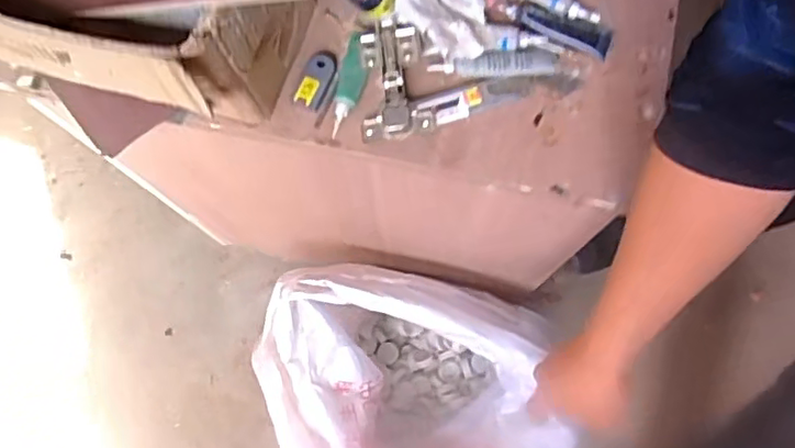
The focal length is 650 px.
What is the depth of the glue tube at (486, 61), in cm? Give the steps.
Edge pixels: (427, 69), (559, 60)
True size across the view ≈ 10.9 cm
Size in pixels = √((559 − 427)² + (69 − 60)²) = 132 px
Depth = focal length × true size / size in pixels = 650 × 10.9 / 132 = 53.7 cm
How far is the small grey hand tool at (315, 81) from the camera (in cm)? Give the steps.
Edge pixels: (329, 51), (308, 109)
True size across the view ≈ 5.2 cm
Size in pixels = √((329 − 308)² + (109 − 51)²) = 62 px
Depth = focal length × true size / size in pixels = 650 × 5.2 / 62 = 54.5 cm
